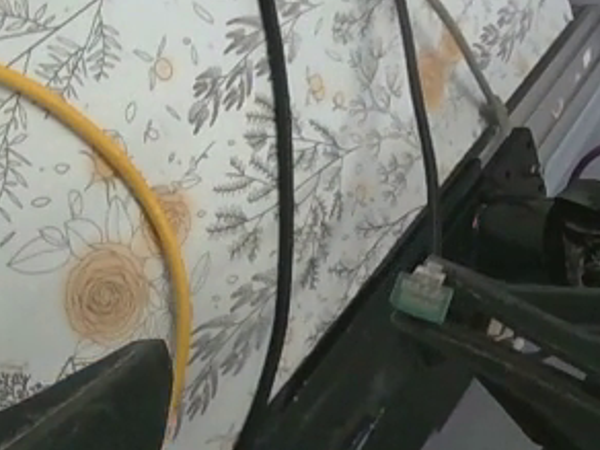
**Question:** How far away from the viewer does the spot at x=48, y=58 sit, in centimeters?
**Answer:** 31.5

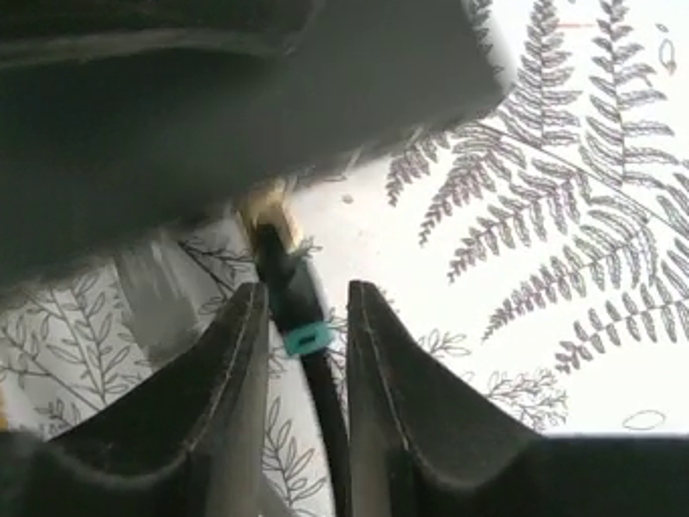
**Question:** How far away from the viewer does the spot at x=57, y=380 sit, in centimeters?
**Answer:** 19.7

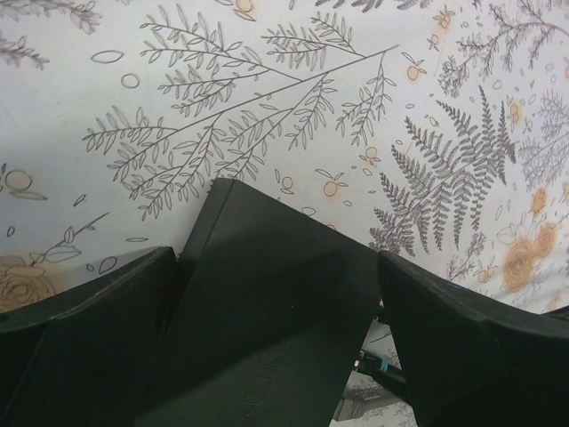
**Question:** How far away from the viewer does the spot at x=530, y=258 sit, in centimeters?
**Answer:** 29.1

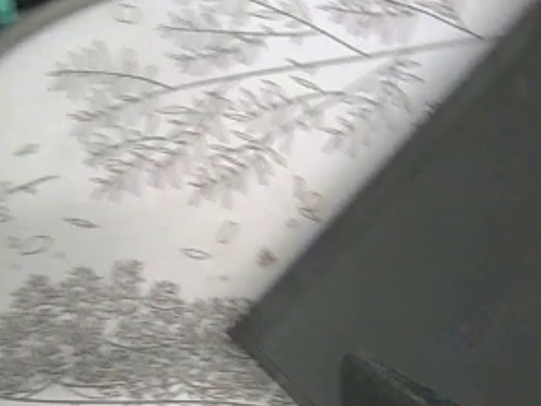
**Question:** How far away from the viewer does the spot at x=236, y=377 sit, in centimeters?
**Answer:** 23.2

